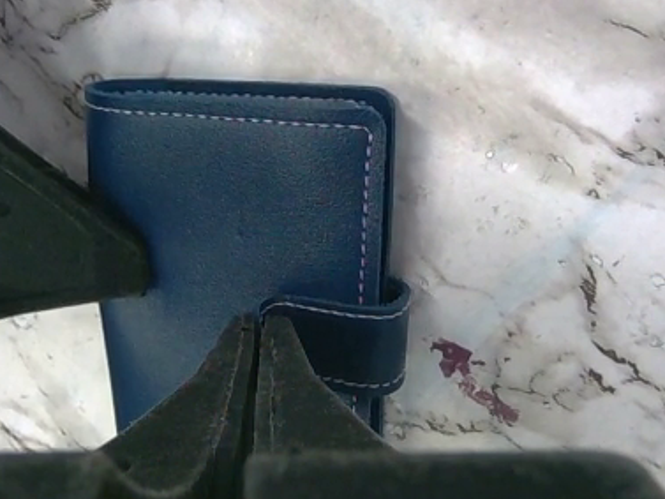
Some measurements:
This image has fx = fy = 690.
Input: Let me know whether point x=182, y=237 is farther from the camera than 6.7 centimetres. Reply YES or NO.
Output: YES
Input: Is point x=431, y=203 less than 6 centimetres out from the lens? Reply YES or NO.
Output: NO
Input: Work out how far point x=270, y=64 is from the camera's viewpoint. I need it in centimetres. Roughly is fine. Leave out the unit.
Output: 16
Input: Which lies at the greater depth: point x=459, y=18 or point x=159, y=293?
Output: point x=159, y=293
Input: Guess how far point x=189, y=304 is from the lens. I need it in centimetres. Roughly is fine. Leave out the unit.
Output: 17
